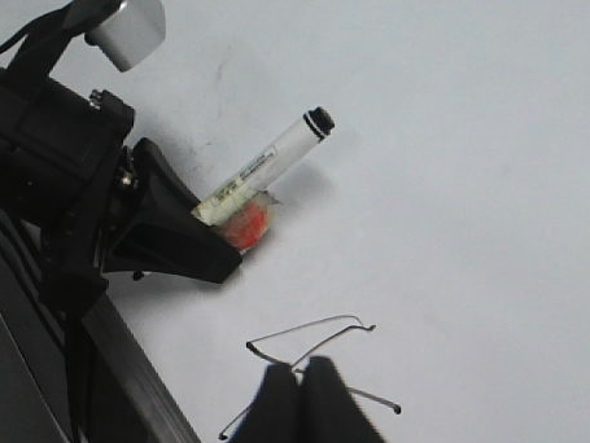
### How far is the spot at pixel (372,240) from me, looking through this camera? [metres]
0.326 metres

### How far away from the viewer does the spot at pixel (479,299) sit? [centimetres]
29.2 centimetres

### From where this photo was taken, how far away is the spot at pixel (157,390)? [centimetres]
34.4 centimetres

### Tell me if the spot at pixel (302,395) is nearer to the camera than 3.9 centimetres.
No

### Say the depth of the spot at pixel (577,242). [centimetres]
28.2 centimetres

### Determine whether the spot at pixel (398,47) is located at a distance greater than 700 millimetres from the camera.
No

